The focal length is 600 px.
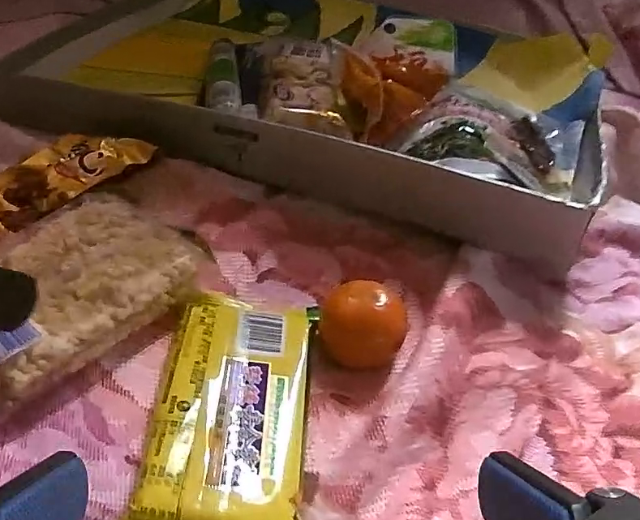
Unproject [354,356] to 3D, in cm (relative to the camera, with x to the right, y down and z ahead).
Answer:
(1.3, 3.5, 22.1)

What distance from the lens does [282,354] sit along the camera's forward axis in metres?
0.22

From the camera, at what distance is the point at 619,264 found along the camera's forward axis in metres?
0.30

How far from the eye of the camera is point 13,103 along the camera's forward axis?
32.6 centimetres

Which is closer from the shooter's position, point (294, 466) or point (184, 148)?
point (294, 466)

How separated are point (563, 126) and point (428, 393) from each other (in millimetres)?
223

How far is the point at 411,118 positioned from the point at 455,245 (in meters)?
0.08

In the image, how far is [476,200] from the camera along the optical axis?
0.841 feet

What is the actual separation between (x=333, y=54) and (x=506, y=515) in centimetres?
30.5

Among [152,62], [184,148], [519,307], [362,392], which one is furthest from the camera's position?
[152,62]

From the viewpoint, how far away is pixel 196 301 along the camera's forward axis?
0.23 meters

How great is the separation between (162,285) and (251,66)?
19.1 centimetres

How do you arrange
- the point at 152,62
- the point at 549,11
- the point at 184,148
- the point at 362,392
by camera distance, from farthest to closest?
1. the point at 549,11
2. the point at 152,62
3. the point at 184,148
4. the point at 362,392

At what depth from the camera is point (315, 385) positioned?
0.22 meters

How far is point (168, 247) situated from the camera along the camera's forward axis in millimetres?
233

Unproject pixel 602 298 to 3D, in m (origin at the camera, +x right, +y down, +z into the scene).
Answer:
(0.139, 0.016, 0.274)

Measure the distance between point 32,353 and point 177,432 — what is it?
0.06 metres

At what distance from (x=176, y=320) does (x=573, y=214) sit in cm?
16.9

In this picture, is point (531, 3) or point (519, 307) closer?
point (519, 307)

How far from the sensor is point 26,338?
0.18 m

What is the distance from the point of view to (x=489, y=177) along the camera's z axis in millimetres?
261

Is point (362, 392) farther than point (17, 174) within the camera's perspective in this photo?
No

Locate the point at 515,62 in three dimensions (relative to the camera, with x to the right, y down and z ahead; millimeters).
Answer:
(150, -152, 431)
